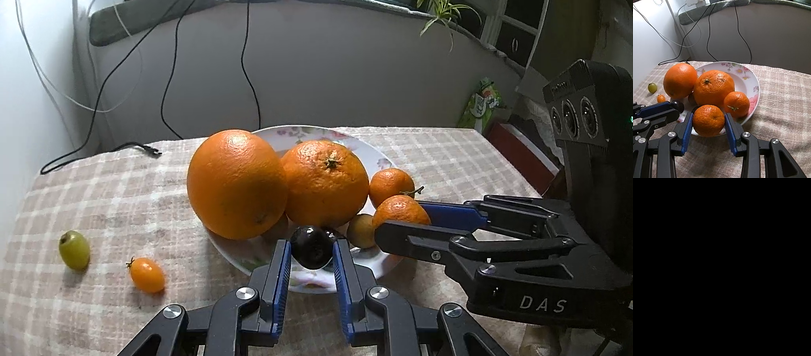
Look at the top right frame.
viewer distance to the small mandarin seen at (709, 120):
4.1 inches.
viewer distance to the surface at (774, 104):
6.9 inches.
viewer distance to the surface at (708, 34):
20.2 inches.
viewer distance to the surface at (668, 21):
17.8 inches.
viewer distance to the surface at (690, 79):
6.8 inches.
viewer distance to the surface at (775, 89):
7.9 inches.
